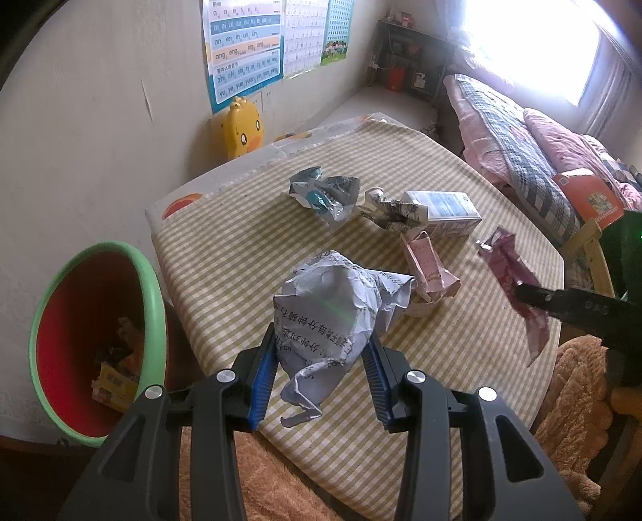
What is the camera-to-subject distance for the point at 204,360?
19.8 centimetres

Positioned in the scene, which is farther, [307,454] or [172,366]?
[172,366]

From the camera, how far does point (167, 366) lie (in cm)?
17.9

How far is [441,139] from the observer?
4.090ft

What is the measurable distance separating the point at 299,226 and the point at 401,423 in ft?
0.814

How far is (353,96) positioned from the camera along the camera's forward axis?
5.255 feet

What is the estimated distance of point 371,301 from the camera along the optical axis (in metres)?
0.098

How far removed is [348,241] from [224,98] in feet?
2.017

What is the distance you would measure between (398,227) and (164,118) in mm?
557

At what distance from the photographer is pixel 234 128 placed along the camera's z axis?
1.845 feet

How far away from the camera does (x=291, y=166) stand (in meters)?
0.344

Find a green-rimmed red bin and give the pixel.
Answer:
[100,337]

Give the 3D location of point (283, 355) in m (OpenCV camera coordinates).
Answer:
(-0.015, 0.035, 0.096)

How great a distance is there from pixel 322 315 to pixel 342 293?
12 mm

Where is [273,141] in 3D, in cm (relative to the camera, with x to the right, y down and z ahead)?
(-20.2, -53.9, 92.4)

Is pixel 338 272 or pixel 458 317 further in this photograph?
pixel 458 317

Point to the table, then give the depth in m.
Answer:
[225, 249], 0.260 m

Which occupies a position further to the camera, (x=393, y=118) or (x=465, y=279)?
(x=393, y=118)

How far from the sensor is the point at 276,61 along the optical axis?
0.639 metres
